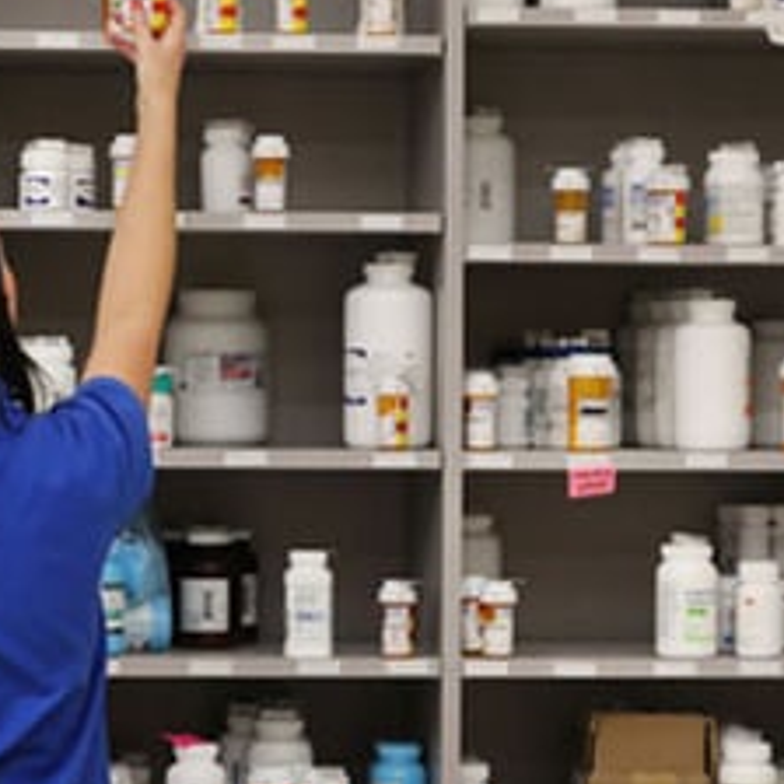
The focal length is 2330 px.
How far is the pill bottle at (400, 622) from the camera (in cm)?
406.2
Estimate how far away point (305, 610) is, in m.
4.043
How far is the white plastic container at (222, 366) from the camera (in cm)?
419.5
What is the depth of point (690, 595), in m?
4.039
